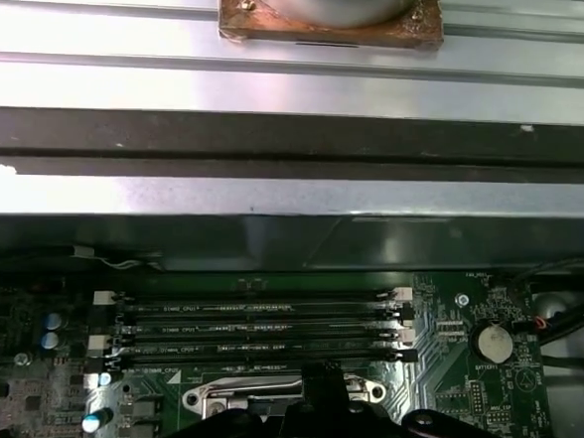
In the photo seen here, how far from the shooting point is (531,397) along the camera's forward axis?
0.209m

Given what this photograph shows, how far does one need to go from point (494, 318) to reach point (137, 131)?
21.8cm

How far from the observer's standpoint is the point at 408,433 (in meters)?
0.103

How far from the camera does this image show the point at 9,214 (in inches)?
2.53

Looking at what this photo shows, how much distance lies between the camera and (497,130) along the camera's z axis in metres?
0.074

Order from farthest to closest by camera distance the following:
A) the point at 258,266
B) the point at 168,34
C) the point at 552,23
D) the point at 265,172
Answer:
the point at 552,23 > the point at 168,34 > the point at 258,266 > the point at 265,172

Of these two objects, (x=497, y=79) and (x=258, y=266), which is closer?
(x=258, y=266)

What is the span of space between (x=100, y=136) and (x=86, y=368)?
6.65 inches

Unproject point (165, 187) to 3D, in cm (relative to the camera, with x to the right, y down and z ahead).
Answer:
(-2.1, -0.5, 6.7)

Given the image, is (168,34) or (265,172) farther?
(168,34)

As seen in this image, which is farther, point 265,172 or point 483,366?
point 483,366

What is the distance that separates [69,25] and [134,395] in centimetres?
23.7

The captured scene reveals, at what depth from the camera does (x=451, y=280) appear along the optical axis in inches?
8.72

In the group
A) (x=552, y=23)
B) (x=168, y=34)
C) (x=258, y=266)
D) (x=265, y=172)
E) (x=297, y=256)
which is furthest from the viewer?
(x=552, y=23)

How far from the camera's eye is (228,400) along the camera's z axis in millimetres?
192

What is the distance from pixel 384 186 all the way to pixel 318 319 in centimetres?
14.9

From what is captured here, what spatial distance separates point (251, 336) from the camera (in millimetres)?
203

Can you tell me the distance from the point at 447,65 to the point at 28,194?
289 mm

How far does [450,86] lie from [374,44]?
0.203 feet

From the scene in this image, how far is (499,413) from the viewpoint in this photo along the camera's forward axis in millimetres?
205

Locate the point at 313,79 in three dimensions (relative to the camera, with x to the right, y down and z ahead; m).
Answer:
(0.015, -0.095, 0.271)

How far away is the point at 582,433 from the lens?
219 millimetres

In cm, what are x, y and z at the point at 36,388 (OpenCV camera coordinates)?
(-12.4, 8.2, 18.9)
